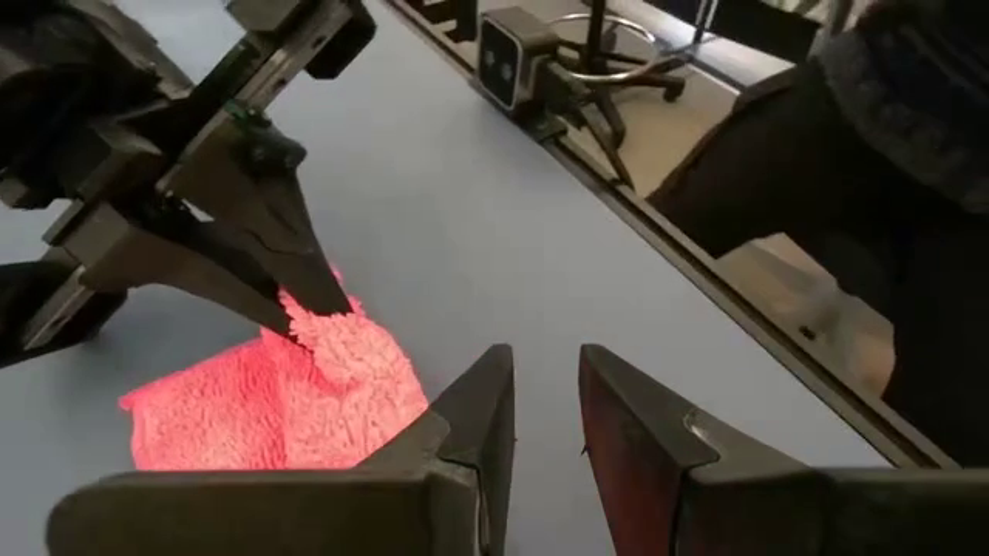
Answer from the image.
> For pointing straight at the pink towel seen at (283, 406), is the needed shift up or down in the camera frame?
down
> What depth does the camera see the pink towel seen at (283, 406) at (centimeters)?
19.7 cm
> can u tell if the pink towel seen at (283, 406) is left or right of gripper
left
